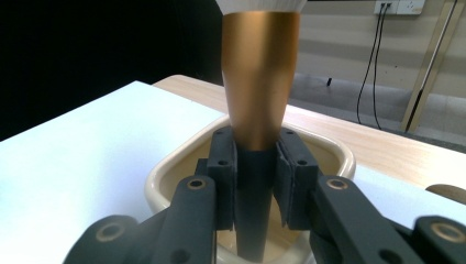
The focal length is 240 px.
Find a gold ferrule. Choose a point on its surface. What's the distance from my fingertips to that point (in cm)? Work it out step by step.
Where the fingertips would meet: at (251, 145), depth ≈ 11.2 cm
Gold ferrule: at (261, 32), depth ≈ 7.0 cm
Ahead = object depth - fingertip depth = 7.0 - 11.2 = -4.2 cm
Right of the fingertips ≈ 0.0 cm
Down from the fingertips ≈ -3.6 cm
Straight-line distance = √(ahead² + right² + down²) = √((-4.2)² + 0.0² + (-3.6)²) = 5.5 cm
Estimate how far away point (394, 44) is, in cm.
107.5
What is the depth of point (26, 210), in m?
0.255
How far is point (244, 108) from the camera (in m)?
0.083
